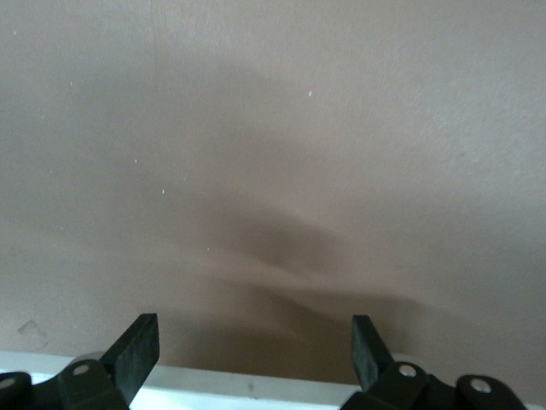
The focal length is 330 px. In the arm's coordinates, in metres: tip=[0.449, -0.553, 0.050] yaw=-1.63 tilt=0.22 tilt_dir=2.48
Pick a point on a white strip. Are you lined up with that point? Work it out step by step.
White strip: pixel (256, 384)
Where the gripper would land: (271, 278)
Gap right in the picture ≈ 0.003 m
Gap up in the picture ≈ -0.019 m
Picture right, in the arm's axes = (cos(yaw), sin(yaw)) = (cos(-1.63), sin(-1.63)) = (-0.059, -0.998)
Picture up, in the arm's axes = (-sin(yaw), cos(yaw)) = (0.998, -0.059)
Move = gap right × picture right + gap up × picture up = 0.003 × (-0.059, -0.998) + (-0.019) × (0.998, -0.059) = (-0.019, -0.002) m
Goal = tip + move = (0.449, -0.553) + (-0.019, -0.002) = (0.430, -0.555) m
Distance to move = √((-0.019)² + (-0.002)²) = 0.019 m
Lined up (within 0.02 m)? 0.019 < 0.02, so yes
